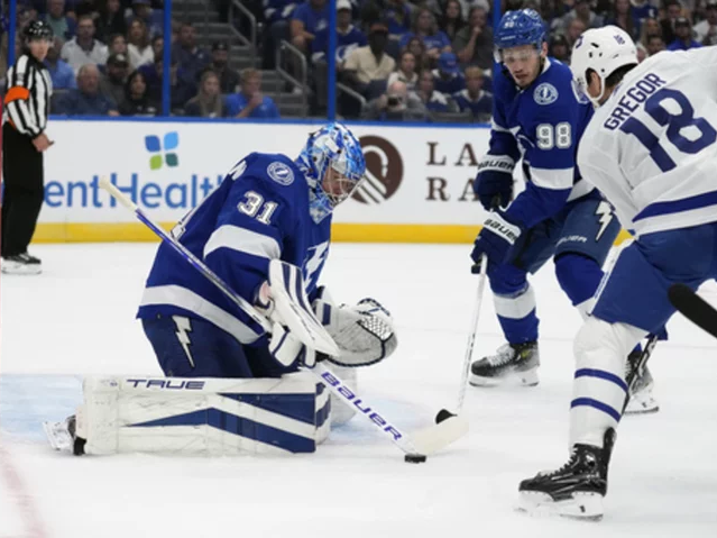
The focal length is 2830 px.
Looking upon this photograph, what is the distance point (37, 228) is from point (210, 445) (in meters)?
10.6

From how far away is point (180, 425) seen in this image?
662 cm

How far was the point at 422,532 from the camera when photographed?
18.0 feet

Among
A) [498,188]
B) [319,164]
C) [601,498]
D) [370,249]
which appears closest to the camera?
[601,498]

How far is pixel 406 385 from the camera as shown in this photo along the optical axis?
8.92 m

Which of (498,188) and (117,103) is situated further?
(117,103)

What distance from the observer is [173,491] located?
19.7ft

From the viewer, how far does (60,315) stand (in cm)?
1162

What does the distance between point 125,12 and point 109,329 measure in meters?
7.53

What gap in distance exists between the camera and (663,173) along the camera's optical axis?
19.4 feet

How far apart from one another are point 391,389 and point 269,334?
2.14 metres

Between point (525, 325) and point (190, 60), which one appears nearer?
point (525, 325)

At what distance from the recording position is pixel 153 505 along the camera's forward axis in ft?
18.9

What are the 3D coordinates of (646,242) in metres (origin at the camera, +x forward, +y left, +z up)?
(5.90, -0.60, 0.06)

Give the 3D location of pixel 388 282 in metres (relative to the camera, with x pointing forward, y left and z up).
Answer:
(14.33, -0.15, -0.07)

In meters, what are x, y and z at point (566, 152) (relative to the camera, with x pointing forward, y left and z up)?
(8.48, -0.62, 0.35)

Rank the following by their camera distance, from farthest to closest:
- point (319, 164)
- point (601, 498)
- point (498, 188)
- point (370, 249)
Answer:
point (370, 249) → point (498, 188) → point (319, 164) → point (601, 498)

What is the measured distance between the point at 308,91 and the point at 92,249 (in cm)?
289

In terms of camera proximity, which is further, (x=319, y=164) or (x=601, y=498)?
(x=319, y=164)

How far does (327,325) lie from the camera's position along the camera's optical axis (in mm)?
7394

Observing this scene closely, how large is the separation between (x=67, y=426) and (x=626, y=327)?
5.37ft

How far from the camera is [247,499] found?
19.4ft

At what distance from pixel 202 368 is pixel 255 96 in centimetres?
1169
